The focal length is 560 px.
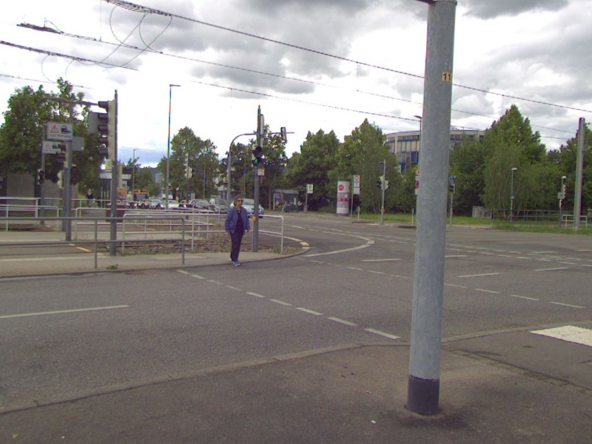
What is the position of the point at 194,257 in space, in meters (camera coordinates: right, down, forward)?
(-2.32, 0.78, 12.50)

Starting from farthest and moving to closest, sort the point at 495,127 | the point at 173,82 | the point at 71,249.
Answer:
the point at 495,127, the point at 173,82, the point at 71,249

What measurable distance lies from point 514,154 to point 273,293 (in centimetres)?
5167

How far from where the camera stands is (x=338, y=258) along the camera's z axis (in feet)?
45.6

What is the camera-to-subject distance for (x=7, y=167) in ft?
105

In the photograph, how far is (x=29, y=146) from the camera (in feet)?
91.1

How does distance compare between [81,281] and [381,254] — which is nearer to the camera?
[81,281]

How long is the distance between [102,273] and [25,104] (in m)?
22.5

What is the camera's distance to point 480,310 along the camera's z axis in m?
7.79

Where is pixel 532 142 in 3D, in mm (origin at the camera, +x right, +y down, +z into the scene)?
(26366, -8663, 65413)

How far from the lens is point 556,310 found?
26.5ft

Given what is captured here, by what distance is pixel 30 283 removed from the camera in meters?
8.41

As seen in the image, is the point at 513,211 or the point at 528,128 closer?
the point at 513,211

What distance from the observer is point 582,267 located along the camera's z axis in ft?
46.6

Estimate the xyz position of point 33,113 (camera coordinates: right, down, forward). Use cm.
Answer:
(-1383, -549, 2793)

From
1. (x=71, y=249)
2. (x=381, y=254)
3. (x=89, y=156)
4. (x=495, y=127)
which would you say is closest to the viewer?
(x=71, y=249)

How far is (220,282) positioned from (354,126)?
224 ft

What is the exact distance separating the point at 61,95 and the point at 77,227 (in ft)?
45.1

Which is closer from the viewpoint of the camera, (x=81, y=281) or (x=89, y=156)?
(x=81, y=281)

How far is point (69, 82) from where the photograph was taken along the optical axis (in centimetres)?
3061

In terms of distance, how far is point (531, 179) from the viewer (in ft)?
184

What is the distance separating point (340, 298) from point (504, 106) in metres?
66.2

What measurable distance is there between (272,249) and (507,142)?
4578cm
